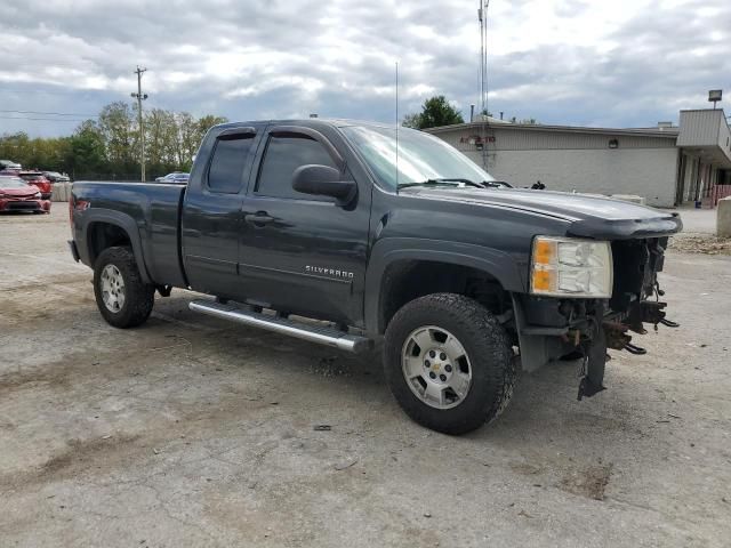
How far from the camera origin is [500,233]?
3.62 meters

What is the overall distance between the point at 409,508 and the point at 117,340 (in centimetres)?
391

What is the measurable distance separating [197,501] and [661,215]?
3.38 metres

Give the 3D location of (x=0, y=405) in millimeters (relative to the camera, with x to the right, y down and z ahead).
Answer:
(-2500, 904, 4348)

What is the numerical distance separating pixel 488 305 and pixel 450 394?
71cm

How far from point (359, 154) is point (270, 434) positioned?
6.54ft

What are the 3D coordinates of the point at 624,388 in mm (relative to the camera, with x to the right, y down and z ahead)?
(1978, 878, 4852)

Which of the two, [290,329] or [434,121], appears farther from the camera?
[434,121]

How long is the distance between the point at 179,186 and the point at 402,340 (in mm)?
2837

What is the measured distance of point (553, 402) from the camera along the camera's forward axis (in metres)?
4.56

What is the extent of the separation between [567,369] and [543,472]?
6.65 ft

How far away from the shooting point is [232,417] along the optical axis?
164 inches

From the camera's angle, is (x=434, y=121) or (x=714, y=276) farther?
(x=434, y=121)

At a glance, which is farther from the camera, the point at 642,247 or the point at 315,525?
the point at 642,247

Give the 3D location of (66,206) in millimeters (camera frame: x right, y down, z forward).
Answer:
(-13795, -3139, 29312)

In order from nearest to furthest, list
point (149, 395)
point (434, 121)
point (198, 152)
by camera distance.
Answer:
point (149, 395) → point (198, 152) → point (434, 121)

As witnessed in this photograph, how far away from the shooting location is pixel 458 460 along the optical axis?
3.58 meters

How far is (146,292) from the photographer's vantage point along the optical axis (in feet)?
20.5

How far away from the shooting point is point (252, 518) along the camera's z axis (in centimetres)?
296

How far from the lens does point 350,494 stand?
3.19 m

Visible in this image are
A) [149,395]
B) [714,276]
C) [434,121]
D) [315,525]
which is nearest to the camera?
[315,525]

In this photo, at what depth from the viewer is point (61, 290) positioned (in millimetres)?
8492

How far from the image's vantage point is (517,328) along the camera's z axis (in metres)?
3.69
